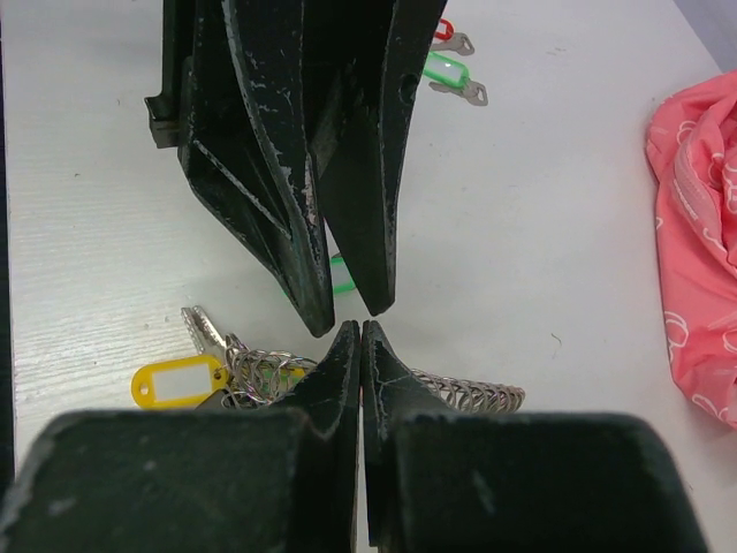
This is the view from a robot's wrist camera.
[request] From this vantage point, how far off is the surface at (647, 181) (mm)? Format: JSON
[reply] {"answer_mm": 398}
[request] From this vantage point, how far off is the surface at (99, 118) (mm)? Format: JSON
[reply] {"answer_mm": 268}
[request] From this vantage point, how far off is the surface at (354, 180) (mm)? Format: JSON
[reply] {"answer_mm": 160}
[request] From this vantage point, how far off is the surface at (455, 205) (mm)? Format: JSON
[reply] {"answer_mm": 322}
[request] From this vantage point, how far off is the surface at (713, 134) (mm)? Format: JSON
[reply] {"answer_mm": 358}
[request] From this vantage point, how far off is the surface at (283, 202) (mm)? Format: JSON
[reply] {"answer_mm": 142}
